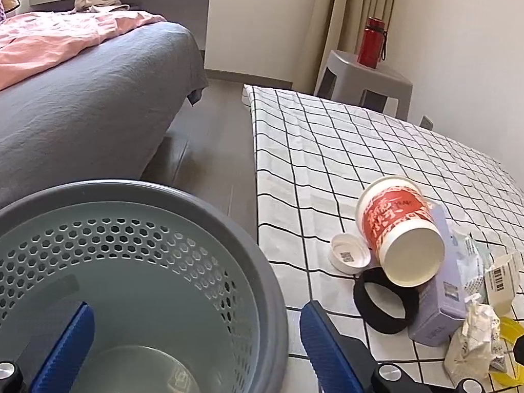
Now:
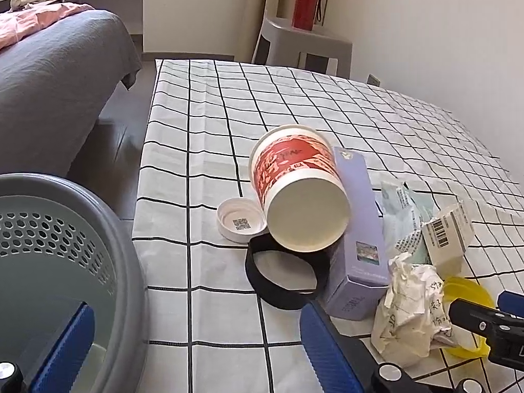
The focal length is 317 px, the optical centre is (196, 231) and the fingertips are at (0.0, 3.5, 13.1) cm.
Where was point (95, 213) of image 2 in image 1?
[233, 233]
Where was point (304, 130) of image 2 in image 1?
[405, 182]
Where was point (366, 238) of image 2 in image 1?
[449, 279]
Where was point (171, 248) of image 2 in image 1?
[295, 273]
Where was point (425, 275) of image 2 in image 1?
[487, 313]
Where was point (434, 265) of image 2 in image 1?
[491, 305]
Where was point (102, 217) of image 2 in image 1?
[242, 238]
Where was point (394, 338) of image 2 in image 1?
[463, 361]
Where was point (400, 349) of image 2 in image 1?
[466, 370]
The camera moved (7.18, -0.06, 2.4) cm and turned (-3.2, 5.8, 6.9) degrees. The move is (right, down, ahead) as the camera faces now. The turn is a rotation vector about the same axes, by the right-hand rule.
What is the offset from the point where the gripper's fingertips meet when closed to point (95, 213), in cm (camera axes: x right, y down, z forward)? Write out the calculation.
In image 1: (233, 233)
Lens distortion: small
Without the rotation = (233, 233) rotated by (3.2, -5.8, -6.9) degrees = (200, 213)
Disparity in x = 200 − 95 = 105 px
Pixels from centre = 200 − 196 = 4 px
Depth = (focal length × move right − pixels from centre × move ahead) ÷ disparity = (317 × 7.18 − 4 × 2.4) ÷ 105 = (2276.06 − 9.6) ÷ 105 = 2266.46 ÷ 105 = 21.6 cm
Right of the camera ≈ -7.2 cm
Down from the camera ≈ -1.3 cm
Offset = (right, down, depth) − fingertips = (-7.2, -1.3, 21.6) − (0.0, 3.5, 13.1) = (-7.2, -4.8, 8.5) cm
If I closed now, would that point be between the fingertips? no
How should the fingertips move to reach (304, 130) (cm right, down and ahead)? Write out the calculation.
In image 1: (405, 182)
Lens distortion: too large to triangulate
Depth by eye ≈ 22.1 cm
Right of the camera ≈ 8.1 cm
Down from the camera ≈ -7.7 cm
Offset = (right, down, depth) − fingertips = (8.1, -7.7, 22.1) − (0.0, 3.5, 13.1) = (8.1, -11.2, 9.0) cm
If I closed now, would that point be between the fingertips? no
